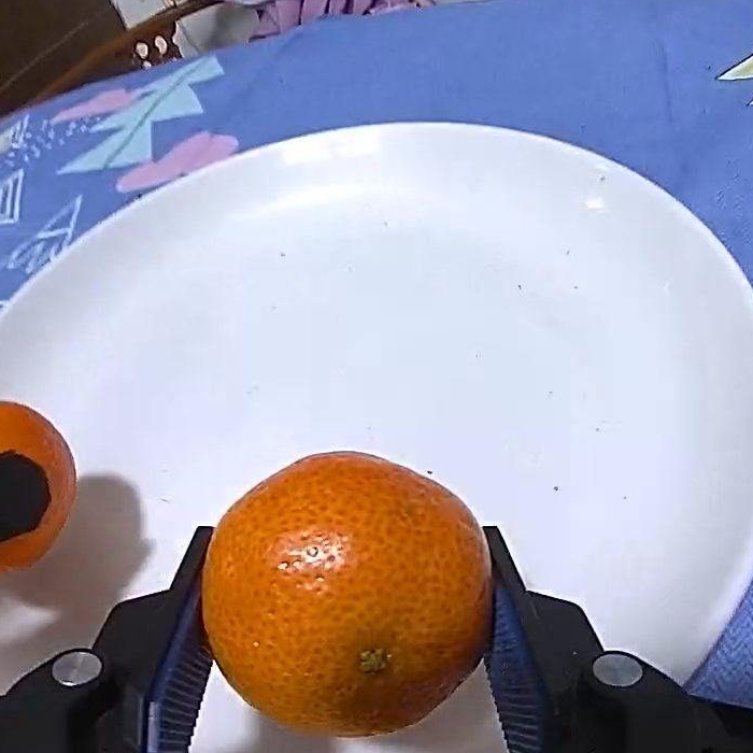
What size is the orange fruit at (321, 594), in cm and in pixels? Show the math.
Actual span ≈ 4.3 cm
Opposite edges: (202, 594), (489, 594)
Span in the image = 489 − 202 = 287 px
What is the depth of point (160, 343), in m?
0.24
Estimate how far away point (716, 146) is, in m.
0.25
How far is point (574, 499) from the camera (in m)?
0.16
